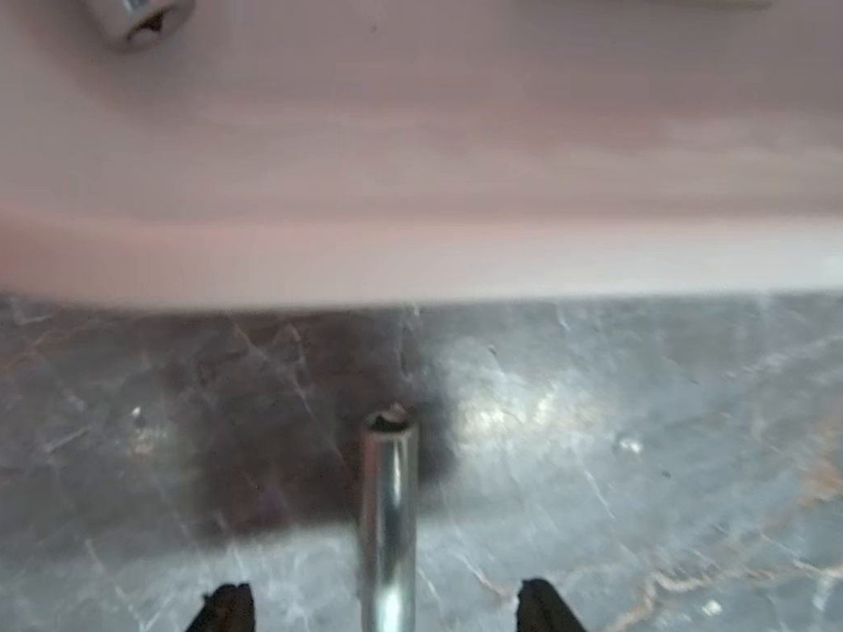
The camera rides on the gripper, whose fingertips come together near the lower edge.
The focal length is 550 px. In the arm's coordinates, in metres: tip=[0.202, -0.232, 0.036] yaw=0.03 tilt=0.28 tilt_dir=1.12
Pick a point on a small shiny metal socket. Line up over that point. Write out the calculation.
Small shiny metal socket: at (390, 436)
Where the gripper would land: (369, 529)
Error right in the image ≈ 0.005 m
Error up in the image ≈ 0.021 m
Image right, in the arm's axes = (cos(yaw), sin(yaw)) = (cos(0.03), sin(0.03)) = (1.000, 0.030)
Image up, in the arm's axes = (-sin(yaw), cos(yaw)) = (-0.030, 1.000)
Move = error right × image right + error up × image up = 0.005 × (1.000, 0.030) + 0.021 × (-0.030, 1.000) = (0.004, 0.021) m
Goal = tip + move = (0.202, -0.232) + (0.004, 0.021) = (0.206, -0.211) m
Distance to move = √(0.004² + 0.021²) = 0.021 m
Lined up already (within 0.02 m)? 0.021 ≥ 0.02, so no
